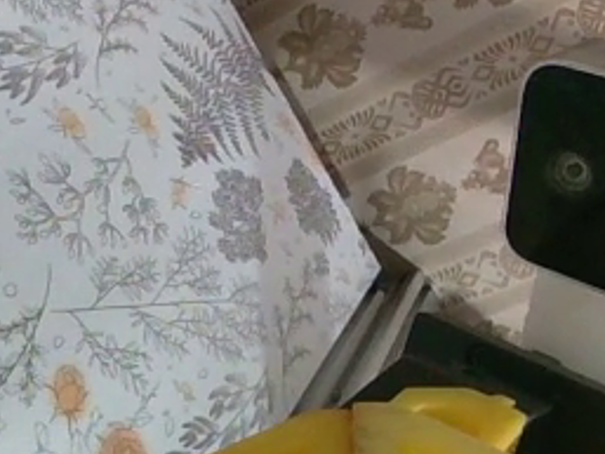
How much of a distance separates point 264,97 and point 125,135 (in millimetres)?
161

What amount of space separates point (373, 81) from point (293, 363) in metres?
0.244

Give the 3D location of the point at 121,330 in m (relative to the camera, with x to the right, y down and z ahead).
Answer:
(-0.082, 0.046, 0.430)

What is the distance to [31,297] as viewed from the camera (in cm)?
39.2

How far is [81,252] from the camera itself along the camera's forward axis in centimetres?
42.6

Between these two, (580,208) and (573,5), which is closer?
(580,208)

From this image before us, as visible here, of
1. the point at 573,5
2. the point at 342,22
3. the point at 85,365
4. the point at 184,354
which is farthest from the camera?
the point at 342,22

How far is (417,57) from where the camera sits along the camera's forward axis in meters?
0.662

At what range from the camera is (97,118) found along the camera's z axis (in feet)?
1.540

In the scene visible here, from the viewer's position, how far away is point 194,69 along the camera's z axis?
56.2cm

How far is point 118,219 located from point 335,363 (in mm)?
186

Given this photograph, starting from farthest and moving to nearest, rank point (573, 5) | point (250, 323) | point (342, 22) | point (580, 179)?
point (342, 22)
point (573, 5)
point (250, 323)
point (580, 179)

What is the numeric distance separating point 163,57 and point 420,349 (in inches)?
15.12

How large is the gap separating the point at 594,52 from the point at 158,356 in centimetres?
31.6

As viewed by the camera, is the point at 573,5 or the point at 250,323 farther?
the point at 573,5

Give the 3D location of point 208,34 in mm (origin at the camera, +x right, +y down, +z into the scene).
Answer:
(-61, -126, 591)

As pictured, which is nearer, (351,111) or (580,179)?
(580,179)

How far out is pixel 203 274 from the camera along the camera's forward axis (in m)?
0.497

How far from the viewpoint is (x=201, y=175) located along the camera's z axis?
52.8cm

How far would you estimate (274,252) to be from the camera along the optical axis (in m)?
0.562

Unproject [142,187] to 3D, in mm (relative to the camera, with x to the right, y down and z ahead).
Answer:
(-83, -21, 479)

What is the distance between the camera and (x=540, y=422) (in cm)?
17.5

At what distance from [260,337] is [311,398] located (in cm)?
5.2
